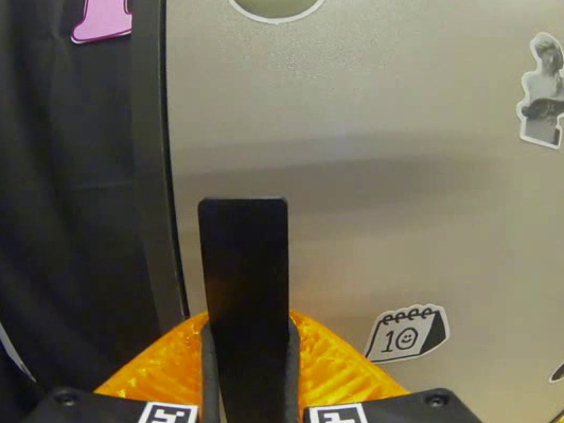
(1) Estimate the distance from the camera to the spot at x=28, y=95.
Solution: 0.68 m.
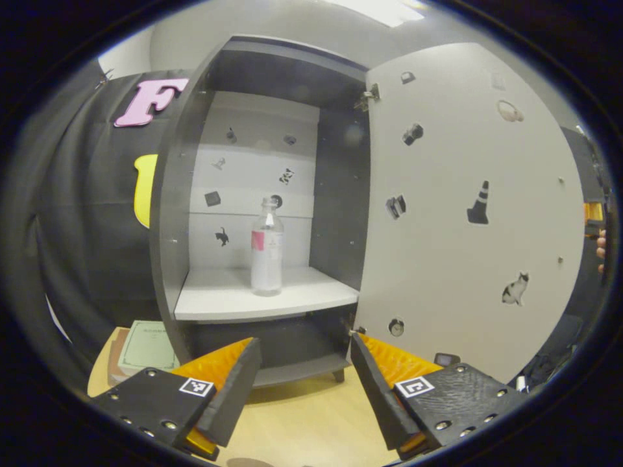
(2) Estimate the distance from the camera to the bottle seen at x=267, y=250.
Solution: 0.38 m.
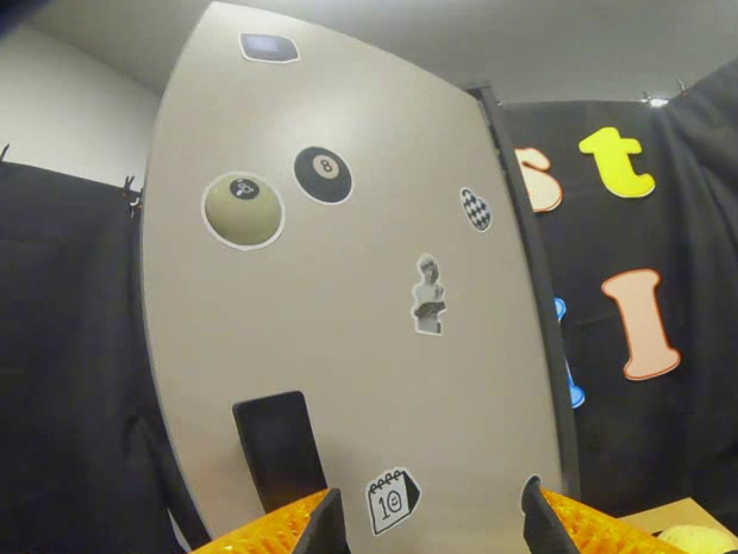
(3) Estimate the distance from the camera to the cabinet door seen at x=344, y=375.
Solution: 0.20 m.
